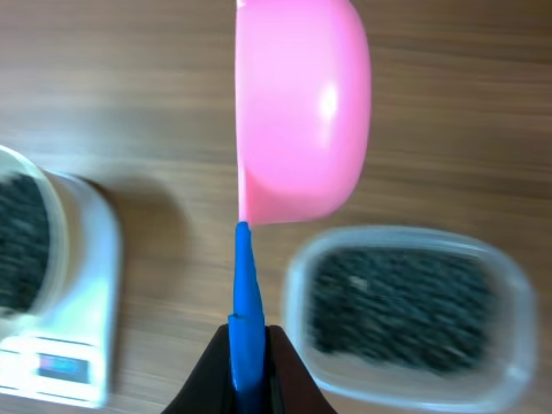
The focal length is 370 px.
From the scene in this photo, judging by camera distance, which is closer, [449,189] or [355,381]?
[355,381]

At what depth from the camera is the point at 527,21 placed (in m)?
0.345

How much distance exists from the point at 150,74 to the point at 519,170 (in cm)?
35.9

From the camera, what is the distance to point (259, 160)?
0.342 feet

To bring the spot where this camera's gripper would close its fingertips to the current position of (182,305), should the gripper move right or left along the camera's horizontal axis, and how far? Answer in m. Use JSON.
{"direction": "left", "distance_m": 0.084}

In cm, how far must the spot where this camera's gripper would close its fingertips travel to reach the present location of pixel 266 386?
2.5

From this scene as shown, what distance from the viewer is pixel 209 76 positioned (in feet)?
1.215

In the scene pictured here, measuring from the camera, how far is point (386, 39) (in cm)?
35.6

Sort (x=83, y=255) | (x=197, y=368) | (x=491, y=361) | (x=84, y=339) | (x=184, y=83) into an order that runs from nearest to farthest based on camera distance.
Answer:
(x=197, y=368) < (x=491, y=361) < (x=83, y=255) < (x=84, y=339) < (x=184, y=83)

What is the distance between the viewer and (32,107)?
38.9cm

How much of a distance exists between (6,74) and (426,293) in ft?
1.580

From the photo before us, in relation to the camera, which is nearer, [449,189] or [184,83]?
[449,189]

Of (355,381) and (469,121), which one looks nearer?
(355,381)

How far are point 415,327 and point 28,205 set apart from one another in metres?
0.343

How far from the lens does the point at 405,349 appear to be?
0.983 feet

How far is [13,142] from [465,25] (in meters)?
0.471

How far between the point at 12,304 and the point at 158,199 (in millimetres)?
159

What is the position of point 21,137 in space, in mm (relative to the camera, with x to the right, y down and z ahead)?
(-278, -76, 387)

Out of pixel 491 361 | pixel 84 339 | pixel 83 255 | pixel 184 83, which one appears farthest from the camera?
pixel 184 83

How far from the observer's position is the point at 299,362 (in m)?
0.073

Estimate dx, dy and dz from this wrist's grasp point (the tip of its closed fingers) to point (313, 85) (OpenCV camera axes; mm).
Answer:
(16, -68, 7)

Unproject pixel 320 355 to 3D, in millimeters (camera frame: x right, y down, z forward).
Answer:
(34, 114, 288)

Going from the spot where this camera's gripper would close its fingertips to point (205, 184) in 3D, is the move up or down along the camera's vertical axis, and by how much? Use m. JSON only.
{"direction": "up", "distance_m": 0.057}

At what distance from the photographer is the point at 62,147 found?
381 mm

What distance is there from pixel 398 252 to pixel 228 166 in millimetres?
172

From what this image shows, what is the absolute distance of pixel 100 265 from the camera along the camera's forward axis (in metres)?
0.336

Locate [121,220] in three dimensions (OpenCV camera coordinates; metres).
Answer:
(-0.156, 0.013, 0.366)
